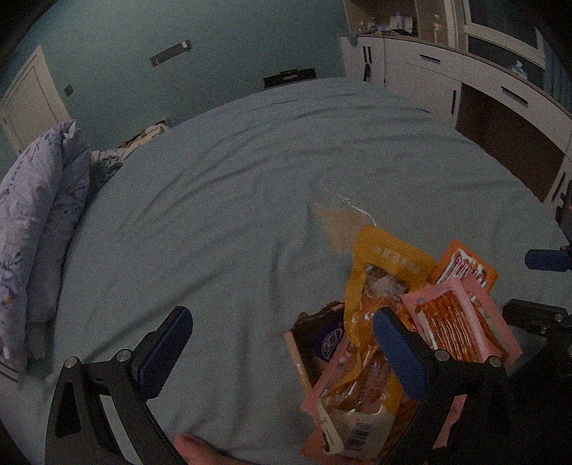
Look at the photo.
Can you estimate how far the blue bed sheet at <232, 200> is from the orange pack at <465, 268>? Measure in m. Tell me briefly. Best guess: 0.347 meters.
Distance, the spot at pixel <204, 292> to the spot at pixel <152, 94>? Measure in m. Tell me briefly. Straight line: 1.752 meters.
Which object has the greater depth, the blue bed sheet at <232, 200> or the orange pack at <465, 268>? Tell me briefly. Probably the blue bed sheet.
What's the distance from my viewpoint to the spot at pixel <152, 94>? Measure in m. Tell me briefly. 1.173 meters or so.
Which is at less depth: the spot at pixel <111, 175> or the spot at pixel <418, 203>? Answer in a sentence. It's the spot at pixel <418, 203>.
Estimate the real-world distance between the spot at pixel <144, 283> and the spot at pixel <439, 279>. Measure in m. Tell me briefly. Approximately 0.391 meters.
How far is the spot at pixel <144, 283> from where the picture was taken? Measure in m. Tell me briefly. About 0.298 meters.
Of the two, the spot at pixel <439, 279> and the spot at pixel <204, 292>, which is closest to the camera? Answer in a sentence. The spot at pixel <439, 279> is closer.
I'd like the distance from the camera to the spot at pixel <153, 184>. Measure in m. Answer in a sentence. The spot at pixel <153, 184> sits about 0.479 meters away.
